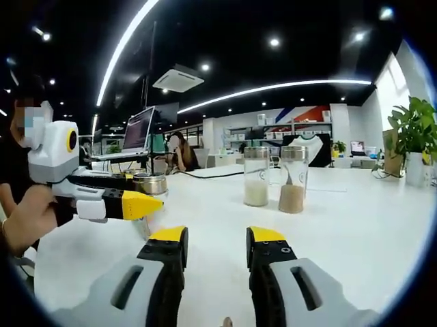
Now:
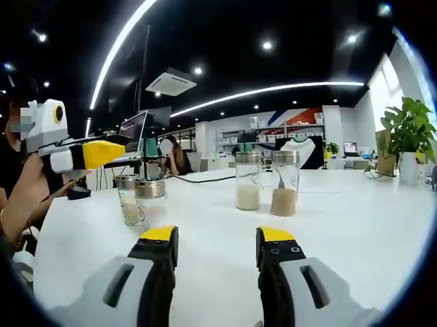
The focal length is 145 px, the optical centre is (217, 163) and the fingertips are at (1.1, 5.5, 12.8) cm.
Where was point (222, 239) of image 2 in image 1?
[229, 235]
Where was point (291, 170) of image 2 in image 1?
[300, 166]
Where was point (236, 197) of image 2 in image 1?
[244, 193]
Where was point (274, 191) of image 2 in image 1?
[282, 187]
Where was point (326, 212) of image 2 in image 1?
[333, 210]
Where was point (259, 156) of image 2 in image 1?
[267, 152]
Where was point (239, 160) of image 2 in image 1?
[247, 155]
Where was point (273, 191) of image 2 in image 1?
[281, 187]
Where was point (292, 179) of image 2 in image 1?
[300, 176]
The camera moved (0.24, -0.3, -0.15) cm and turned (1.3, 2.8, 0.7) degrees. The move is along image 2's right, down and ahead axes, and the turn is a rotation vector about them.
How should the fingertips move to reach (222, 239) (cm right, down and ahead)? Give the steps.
Match in image 1: (229, 235)
Lens distortion: small
Corrected for the turn = (229, 235) rotated by (-1.3, -2.8, -0.7) degrees = (223, 239)
Shift in x = 223 − 222 = 1 px, too small to triangulate
Depth ≈ 18.5 cm
Right of the camera ≈ 0.7 cm
Down from the camera ≈ 10.8 cm
Offset = (right, down, depth) − fingertips = (0.7, 10.8, 18.5) − (1.1, 5.5, 12.8) = (-0.4, 5.3, 5.7) cm
Between the fingers? no
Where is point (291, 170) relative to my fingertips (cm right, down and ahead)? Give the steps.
Match in image 1: (300, 166)
Lens distortion: too large to triangulate
Depth ≈ 23.2 cm
Right of the camera ≈ 13.3 cm
Down from the camera ≈ 1.3 cm
Offset = (right, down, depth) − fingertips = (13.3, 1.3, 23.2) − (1.1, 5.5, 12.8) = (12.2, -4.2, 10.4) cm
Between the fingers? no
